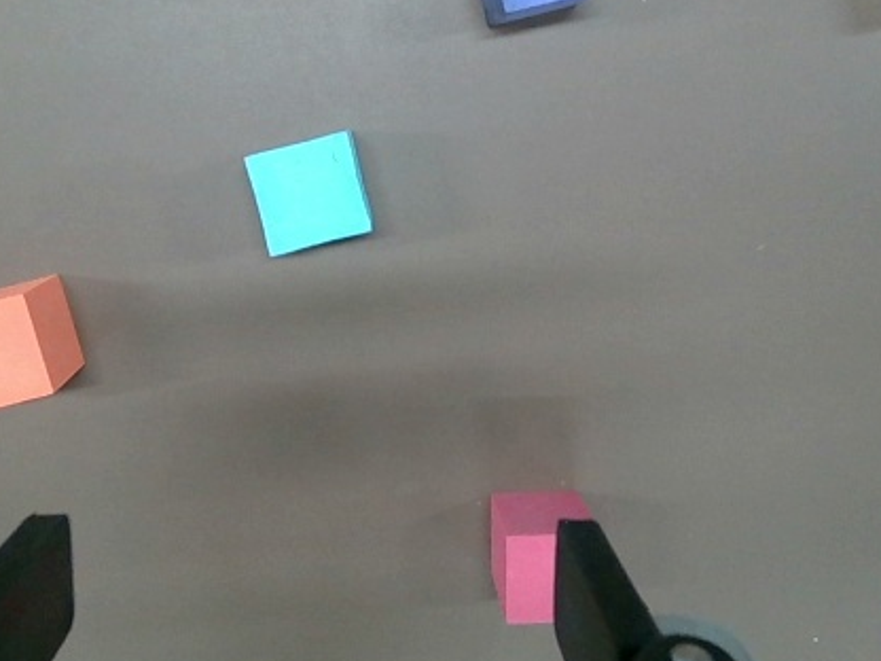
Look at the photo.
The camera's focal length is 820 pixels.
Question: Trimming a strip off just one side edge, which side, left or right, would you crop to cut out the pink cube located at (524, 520) but keep the orange cube located at (7, 344)?
Answer: Right.

Question: Poking the orange cube located at (7, 344) so it drifts toward the pink cube located at (524, 520): right or left side, as the camera sees it?
Answer: Left.

Question: With image rows numbered from the top starting at zero, is the row number of the orange cube located at (7, 344) larger than that of the pink cube located at (524, 520)?
Answer: No.

